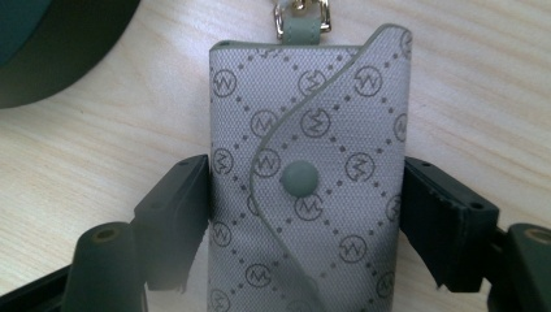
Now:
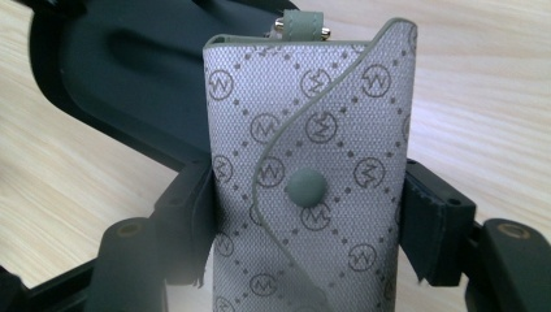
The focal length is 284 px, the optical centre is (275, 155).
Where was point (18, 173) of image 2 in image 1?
out of view
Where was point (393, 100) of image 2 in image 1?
moved
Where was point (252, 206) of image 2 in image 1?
moved
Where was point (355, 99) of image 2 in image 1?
moved
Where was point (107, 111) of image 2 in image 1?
out of view
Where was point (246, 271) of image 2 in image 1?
moved
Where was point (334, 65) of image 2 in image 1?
moved
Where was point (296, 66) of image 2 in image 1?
moved
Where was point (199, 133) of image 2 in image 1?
out of view
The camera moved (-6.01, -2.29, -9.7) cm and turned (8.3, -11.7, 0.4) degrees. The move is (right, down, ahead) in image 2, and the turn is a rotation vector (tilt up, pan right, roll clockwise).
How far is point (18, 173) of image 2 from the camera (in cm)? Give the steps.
Same point in image 1: out of view, so can't triangulate
Depth ≈ 30.8 cm
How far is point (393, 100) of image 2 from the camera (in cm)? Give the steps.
Same point in image 1: it moved, so can't triangulate
Depth ≈ 6.9 cm
